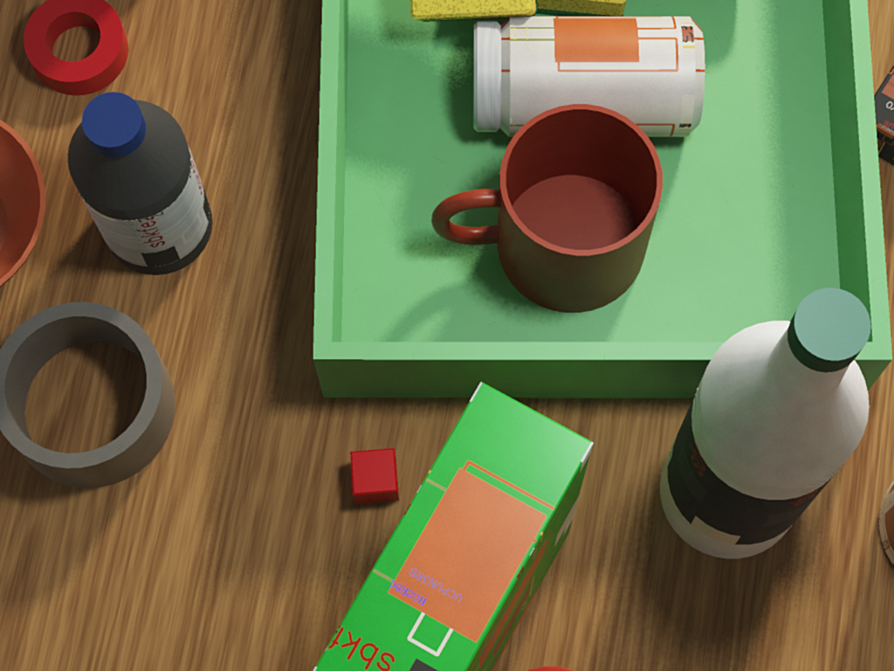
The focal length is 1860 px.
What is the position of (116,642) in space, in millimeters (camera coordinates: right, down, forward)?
(-177, 165, 999)

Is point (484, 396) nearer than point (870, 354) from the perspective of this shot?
Yes

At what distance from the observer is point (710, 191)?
1.07 m

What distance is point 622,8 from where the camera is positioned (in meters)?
1.09

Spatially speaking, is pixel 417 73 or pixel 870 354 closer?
pixel 870 354

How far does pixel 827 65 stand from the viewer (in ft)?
3.58

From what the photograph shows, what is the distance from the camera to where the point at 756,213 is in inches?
41.95

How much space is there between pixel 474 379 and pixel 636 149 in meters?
0.15

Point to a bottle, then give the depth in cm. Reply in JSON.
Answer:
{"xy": [140, 183], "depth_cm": 95.5}

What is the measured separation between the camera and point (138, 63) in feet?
3.61

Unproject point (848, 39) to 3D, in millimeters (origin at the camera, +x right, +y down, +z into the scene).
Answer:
(222, -163, 1030)

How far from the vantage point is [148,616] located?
39.50 inches

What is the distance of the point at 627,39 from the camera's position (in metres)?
1.03

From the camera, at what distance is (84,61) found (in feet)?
3.54

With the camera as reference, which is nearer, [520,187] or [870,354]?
[870,354]

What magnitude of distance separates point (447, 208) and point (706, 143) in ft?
0.59

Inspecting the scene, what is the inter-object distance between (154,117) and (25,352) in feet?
0.50

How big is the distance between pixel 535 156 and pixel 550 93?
0.04 m
